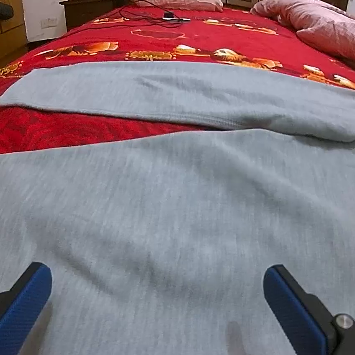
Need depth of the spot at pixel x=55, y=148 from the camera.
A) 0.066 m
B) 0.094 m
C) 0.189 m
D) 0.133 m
C

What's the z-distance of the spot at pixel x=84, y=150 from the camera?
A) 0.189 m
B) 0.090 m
A

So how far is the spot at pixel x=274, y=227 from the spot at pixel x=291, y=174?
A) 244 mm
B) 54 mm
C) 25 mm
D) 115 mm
B

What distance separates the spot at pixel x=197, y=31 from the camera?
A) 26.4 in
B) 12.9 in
A

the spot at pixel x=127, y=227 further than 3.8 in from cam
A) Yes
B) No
A

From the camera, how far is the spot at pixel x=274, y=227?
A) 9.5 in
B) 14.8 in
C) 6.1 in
C

